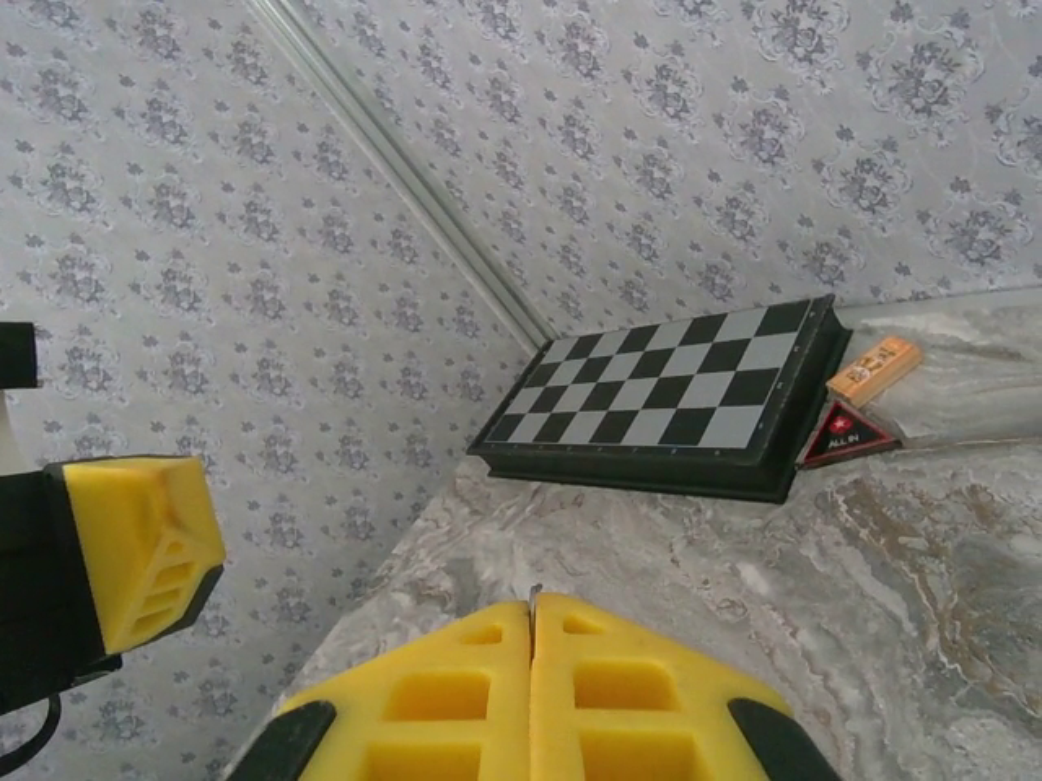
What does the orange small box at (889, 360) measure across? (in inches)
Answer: About 1.2 in
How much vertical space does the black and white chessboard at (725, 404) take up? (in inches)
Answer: About 1.6 in
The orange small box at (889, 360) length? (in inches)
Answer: About 2.5 in
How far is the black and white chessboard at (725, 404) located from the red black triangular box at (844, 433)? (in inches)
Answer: About 3.4 in
